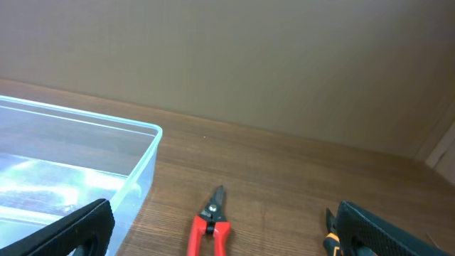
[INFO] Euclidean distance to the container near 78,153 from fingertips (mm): 351
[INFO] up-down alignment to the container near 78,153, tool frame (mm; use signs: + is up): -116
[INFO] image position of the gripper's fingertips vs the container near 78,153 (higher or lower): lower
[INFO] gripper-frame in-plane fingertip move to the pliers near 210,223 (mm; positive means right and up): [-21, -173]
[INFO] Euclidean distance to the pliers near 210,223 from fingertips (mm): 233
